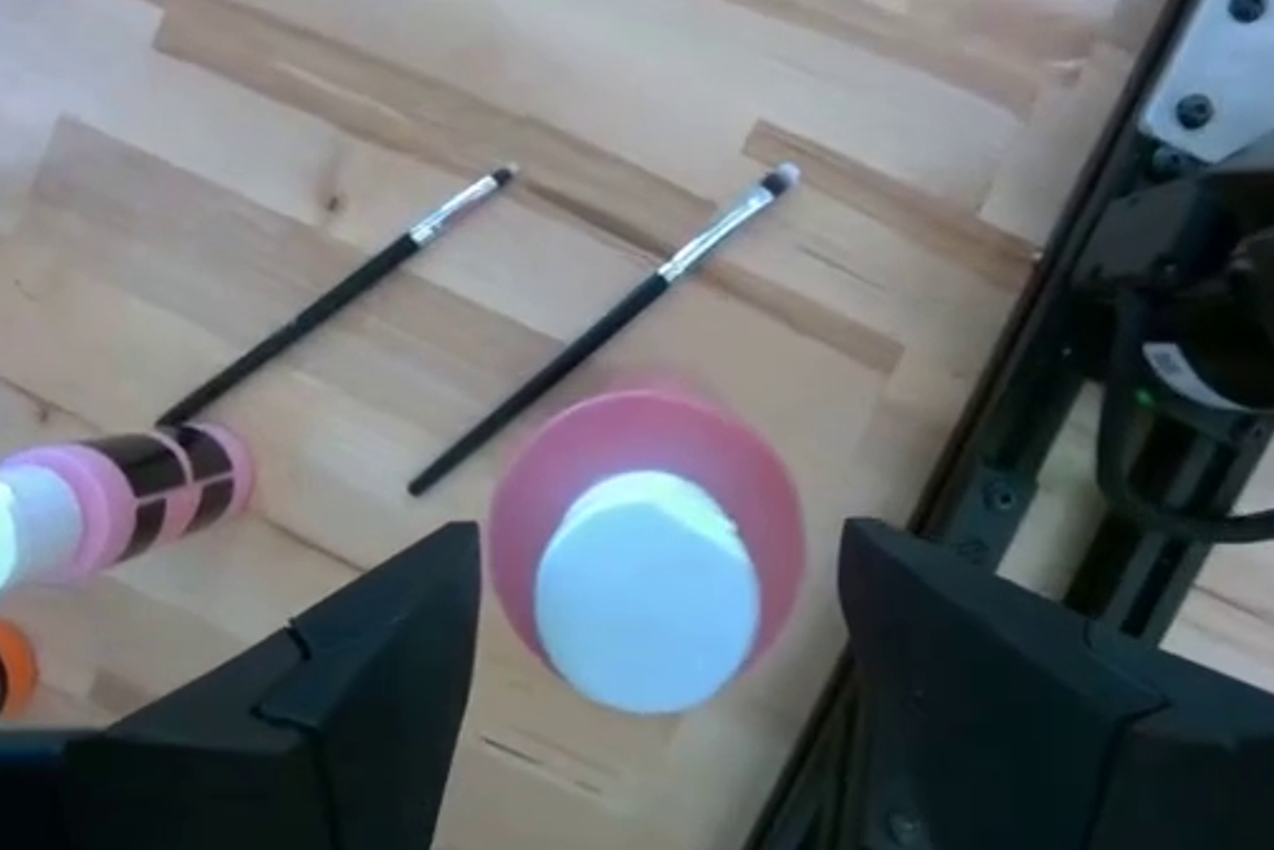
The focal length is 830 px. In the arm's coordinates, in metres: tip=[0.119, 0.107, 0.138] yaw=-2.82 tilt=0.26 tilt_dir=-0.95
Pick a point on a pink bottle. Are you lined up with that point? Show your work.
Pink bottle: at (633, 479)
Where the gripper would land: (681, 561)
Offset right in the image ≈ -0.007 m
Offset up in the image ≈ 0.011 m
Image right, in the arm's axes = (cos(yaw), sin(yaw)) = (cos(-2.82), sin(-2.82)) = (-0.949, -0.316)
Image up, in the arm's axes = (-sin(yaw), cos(yaw)) = (0.316, -0.949)
Move = offset right × image right + offset up × image up = -0.007 × (-0.949, -0.316) + 0.011 × (0.316, -0.949) = (0.010, -0.008) m
Target = tip + move = (0.119, 0.107) + (0.010, -0.008) = (0.129, 0.099) m
Length of the move = √(0.010² + (-0.008)²) = 0.013 m
Lined up (within 0.02 m)? 0.013 < 0.02, so yes
